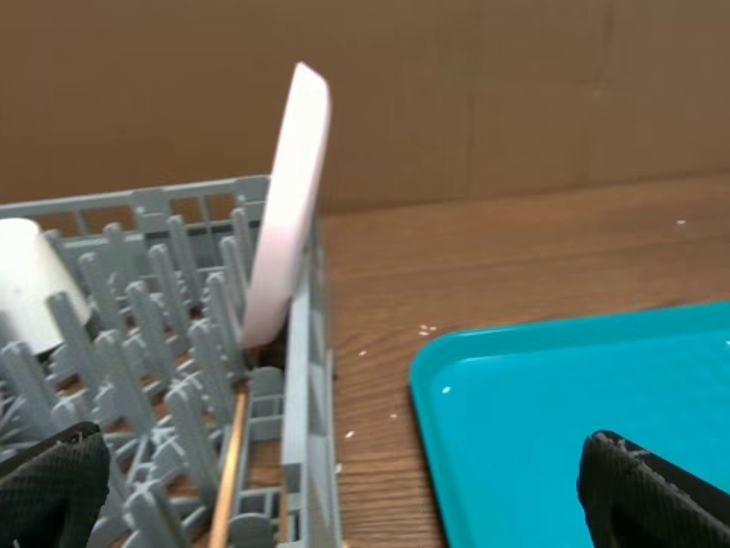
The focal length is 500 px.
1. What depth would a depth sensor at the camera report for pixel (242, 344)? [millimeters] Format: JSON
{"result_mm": 268}
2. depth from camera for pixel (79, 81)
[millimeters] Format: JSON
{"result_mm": 509}
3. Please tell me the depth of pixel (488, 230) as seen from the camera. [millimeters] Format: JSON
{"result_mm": 546}
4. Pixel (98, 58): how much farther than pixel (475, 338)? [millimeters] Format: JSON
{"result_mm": 139}
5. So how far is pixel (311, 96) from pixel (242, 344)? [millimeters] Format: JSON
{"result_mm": 135}
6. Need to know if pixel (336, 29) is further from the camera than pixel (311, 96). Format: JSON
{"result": true}
